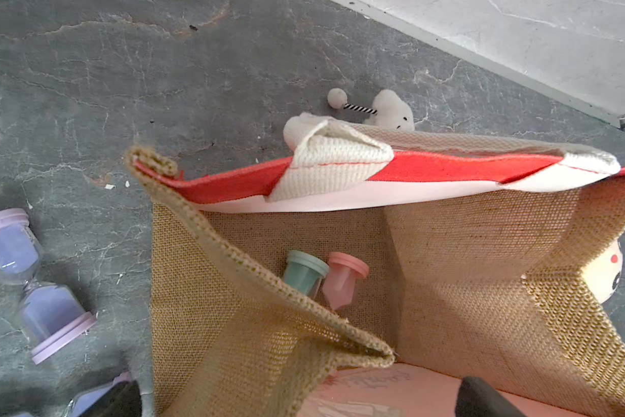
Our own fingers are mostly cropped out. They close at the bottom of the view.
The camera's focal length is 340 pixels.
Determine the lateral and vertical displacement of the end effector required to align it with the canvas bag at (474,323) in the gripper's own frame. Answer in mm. 120 mm to the right / 81 mm down.
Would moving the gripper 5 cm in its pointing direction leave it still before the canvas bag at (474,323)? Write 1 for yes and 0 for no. 1
